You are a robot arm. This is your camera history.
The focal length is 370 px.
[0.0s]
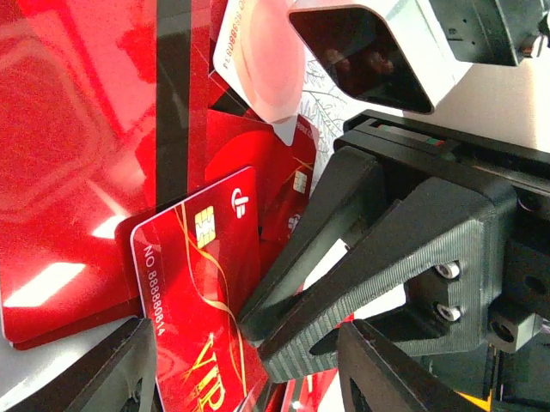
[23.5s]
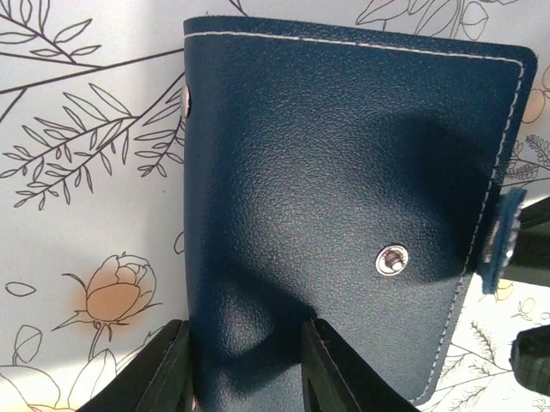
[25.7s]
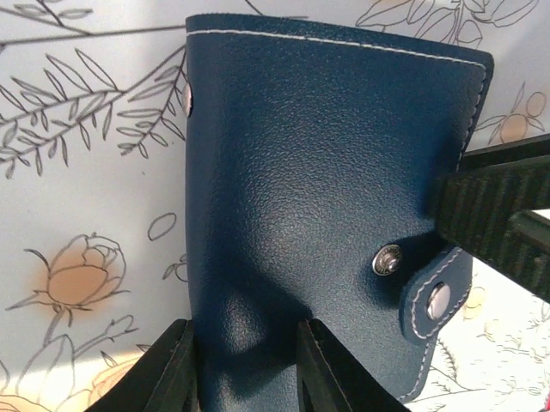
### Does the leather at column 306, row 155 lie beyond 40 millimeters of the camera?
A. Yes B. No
A. Yes

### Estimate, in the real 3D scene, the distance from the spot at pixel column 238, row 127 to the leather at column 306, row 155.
16 millimeters

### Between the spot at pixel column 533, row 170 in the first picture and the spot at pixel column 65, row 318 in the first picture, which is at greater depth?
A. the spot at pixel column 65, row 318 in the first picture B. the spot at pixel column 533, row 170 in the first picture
B. the spot at pixel column 533, row 170 in the first picture

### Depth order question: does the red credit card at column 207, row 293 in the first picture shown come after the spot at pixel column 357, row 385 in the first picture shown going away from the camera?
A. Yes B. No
A. Yes

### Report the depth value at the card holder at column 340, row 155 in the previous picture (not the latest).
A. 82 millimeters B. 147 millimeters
A. 82 millimeters

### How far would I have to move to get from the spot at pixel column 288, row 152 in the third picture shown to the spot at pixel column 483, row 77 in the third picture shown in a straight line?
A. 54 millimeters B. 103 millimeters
A. 54 millimeters

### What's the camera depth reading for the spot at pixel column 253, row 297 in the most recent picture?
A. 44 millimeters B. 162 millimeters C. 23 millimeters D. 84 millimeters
D. 84 millimeters

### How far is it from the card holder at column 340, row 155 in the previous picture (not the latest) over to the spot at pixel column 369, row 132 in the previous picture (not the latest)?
8 millimeters

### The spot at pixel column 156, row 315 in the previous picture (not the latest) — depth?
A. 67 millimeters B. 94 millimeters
B. 94 millimeters

